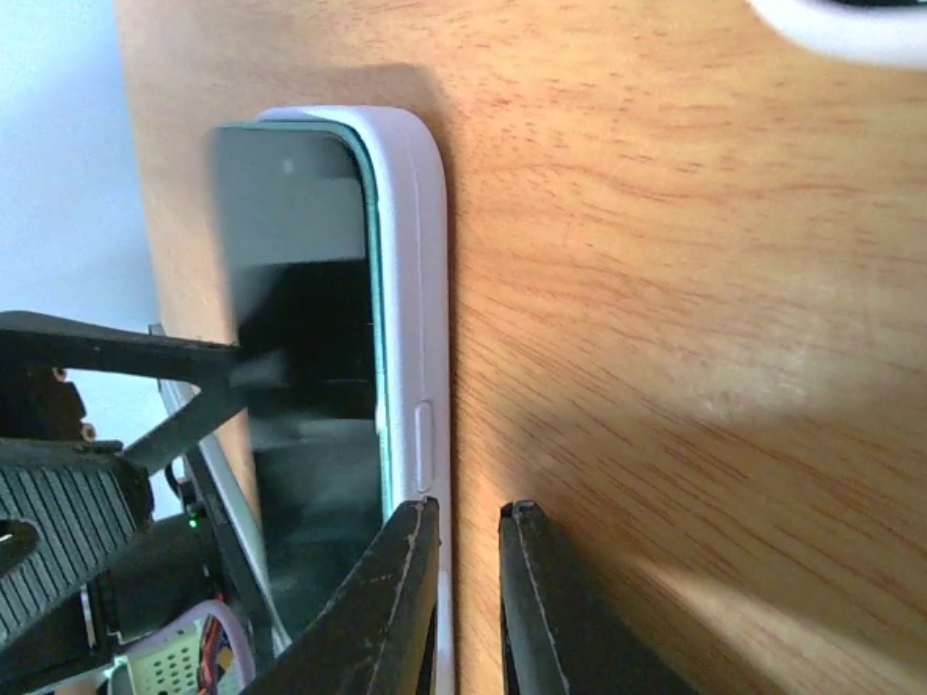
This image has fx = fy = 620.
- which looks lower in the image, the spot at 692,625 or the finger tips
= the spot at 692,625
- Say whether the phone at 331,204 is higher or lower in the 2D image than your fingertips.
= higher
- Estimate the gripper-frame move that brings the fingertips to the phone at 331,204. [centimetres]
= left by 2, up by 4, forward by 3
